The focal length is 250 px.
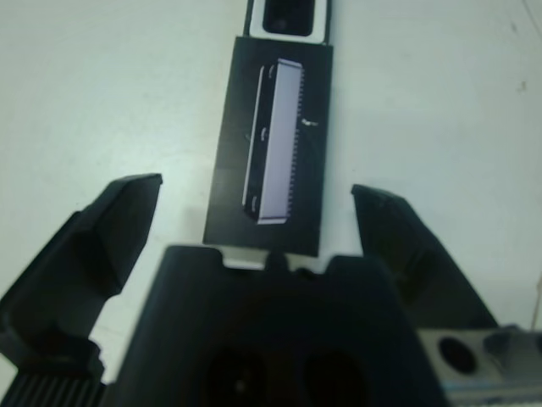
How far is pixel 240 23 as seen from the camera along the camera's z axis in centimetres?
16.7

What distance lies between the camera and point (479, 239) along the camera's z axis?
0.137 m

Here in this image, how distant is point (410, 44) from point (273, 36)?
95 mm

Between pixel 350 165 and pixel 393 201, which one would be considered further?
pixel 350 165

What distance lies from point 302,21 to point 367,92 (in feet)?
0.186

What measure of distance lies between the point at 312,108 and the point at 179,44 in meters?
0.106

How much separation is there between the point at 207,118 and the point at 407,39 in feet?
0.464

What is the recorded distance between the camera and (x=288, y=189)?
11.7 centimetres

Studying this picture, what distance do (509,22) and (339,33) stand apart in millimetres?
126

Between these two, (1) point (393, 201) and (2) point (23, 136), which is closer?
(1) point (393, 201)

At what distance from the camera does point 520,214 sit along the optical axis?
13.9cm

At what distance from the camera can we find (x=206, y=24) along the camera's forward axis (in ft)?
0.550

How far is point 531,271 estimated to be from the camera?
13.3 cm

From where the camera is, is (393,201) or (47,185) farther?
(47,185)

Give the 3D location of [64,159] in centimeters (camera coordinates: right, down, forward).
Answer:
(-11.6, -2.7, 15.1)

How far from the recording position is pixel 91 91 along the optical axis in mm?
159

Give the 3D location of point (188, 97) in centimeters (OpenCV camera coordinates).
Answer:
(-4.3, -6.8, 15.7)

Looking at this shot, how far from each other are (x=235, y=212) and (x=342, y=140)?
8.2cm

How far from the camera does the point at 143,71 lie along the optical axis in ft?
0.530

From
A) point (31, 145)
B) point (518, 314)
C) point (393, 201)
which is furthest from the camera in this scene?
point (31, 145)

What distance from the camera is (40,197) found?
5.77 inches

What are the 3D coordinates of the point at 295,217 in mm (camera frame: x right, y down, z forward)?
(18, 6, 114)

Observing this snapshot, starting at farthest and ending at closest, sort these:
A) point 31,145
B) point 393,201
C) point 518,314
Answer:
point 31,145 → point 518,314 → point 393,201
